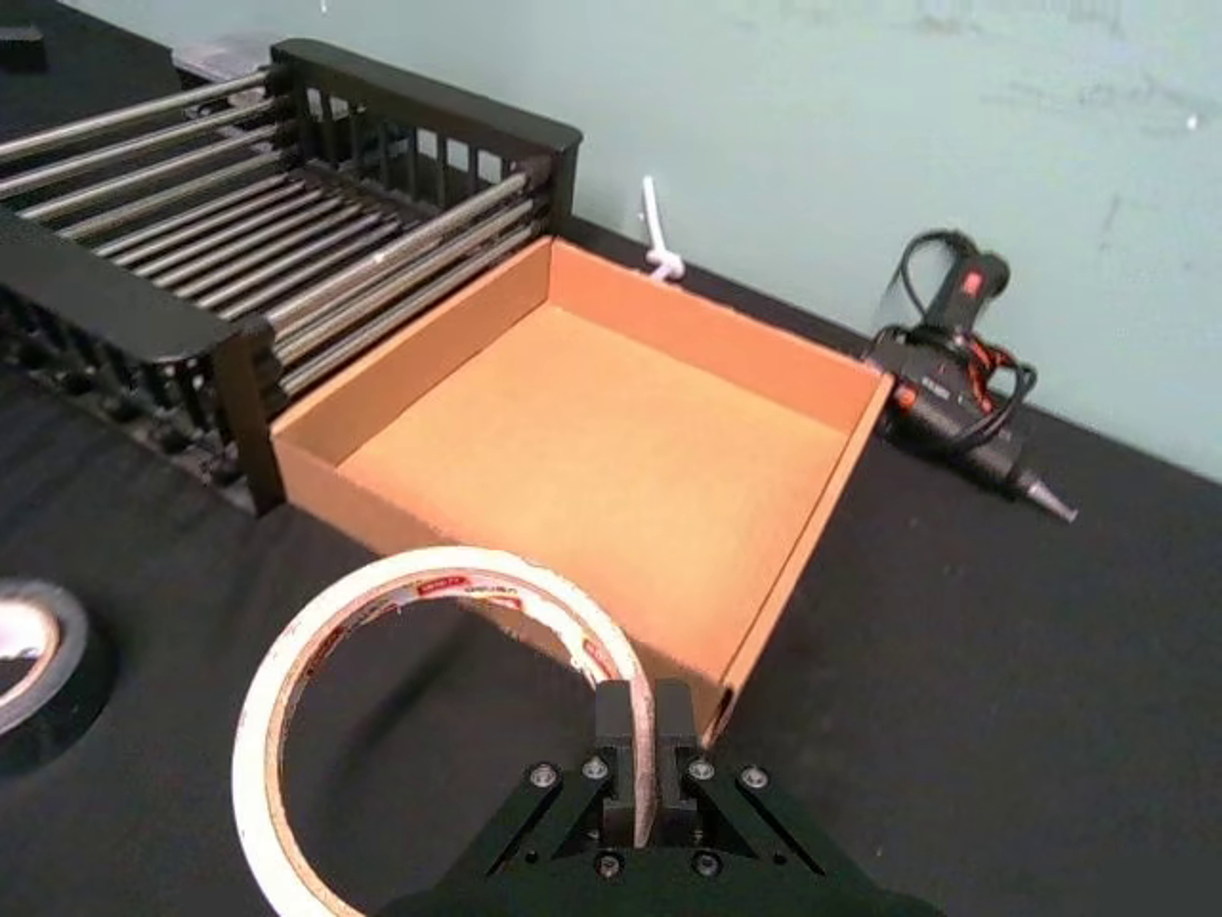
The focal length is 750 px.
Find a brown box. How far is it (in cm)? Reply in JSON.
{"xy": [583, 419], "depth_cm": 36.6}
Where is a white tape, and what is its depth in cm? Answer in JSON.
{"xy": [499, 577], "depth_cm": 19.6}
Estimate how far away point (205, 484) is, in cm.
30.8
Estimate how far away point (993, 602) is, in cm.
31.5
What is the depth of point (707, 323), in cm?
38.9
